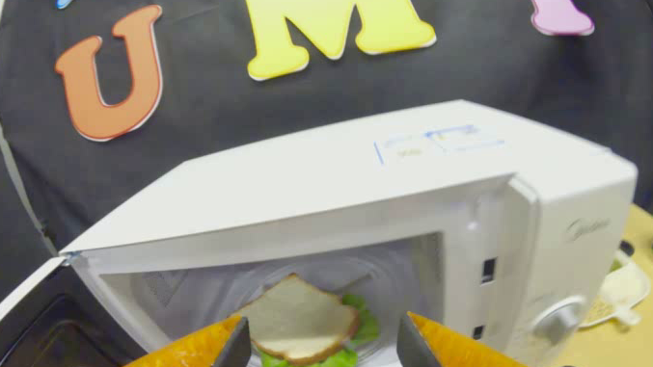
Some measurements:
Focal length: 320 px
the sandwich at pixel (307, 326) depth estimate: 27.5 cm
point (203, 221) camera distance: 18.0 cm
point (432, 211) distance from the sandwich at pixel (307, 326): 20.4 cm
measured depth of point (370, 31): 51.0 cm
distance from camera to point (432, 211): 15.0 cm
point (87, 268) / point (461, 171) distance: 27.5 cm
